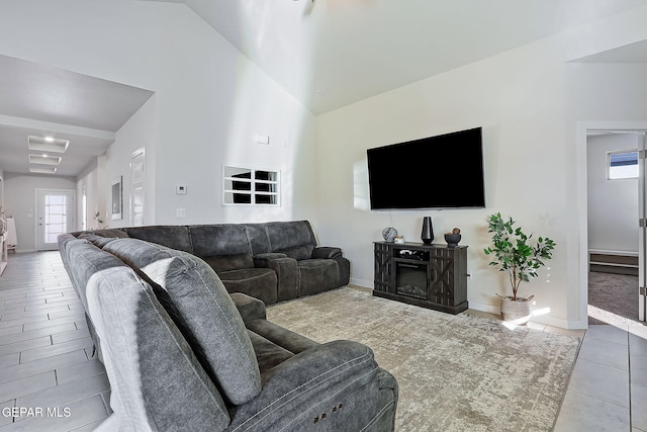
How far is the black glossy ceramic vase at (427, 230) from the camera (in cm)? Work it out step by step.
Opposite edges: (427, 216), (427, 244)
Physical size ≈ 36.0 cm
Size in pixels = 244 − 216 = 28 px
Focal length ≈ 320 px
Distance from the camera = focal length × physical size ÷ size in pixels = 320 × 36.0 ÷ 28 = 411.4 cm
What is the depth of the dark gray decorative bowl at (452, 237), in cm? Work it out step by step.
Opposite edges: (453, 228), (453, 246)
Physical size ≈ 21.8 cm
Size in pixels = 246 − 228 = 18 px
Distance from the camera = focal length × physical size ÷ size in pixels = 320 × 21.8 ÷ 18 = 387.6 cm
